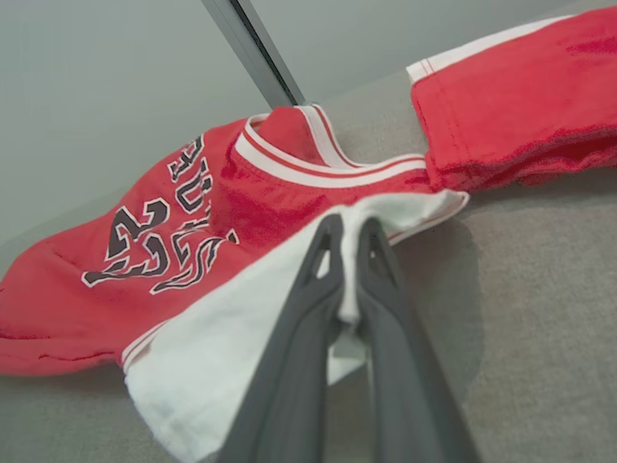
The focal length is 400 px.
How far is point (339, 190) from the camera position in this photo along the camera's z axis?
23.5 cm

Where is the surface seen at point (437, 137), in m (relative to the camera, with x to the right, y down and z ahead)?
(0.072, -0.053, 0.216)

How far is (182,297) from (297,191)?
0.098 m

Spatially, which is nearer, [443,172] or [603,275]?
[603,275]

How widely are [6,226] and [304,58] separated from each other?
0.939m

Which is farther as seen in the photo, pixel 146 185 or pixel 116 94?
pixel 116 94

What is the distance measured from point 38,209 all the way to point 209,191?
3.137ft

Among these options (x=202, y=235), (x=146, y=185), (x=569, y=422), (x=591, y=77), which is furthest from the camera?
(x=146, y=185)

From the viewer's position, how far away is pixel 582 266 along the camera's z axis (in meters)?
0.165

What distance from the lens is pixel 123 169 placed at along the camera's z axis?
0.918 metres

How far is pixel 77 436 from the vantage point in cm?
25.2

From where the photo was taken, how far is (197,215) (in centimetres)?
32.5

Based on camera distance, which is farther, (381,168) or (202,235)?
(202,235)

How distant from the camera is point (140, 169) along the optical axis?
0.908m

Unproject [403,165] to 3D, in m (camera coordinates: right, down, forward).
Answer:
(0.056, -0.040, 0.235)

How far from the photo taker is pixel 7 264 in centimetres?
54.2

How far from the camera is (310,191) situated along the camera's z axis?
0.791ft

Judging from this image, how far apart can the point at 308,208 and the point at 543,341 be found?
0.140 m

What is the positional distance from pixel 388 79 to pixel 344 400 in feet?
1.039

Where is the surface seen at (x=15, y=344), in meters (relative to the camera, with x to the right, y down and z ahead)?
(-0.192, 0.074, 0.285)

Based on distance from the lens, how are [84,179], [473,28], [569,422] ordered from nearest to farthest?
[569,422] → [473,28] → [84,179]

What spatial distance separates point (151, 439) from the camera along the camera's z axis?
22.2cm

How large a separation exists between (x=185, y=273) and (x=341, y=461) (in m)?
0.164
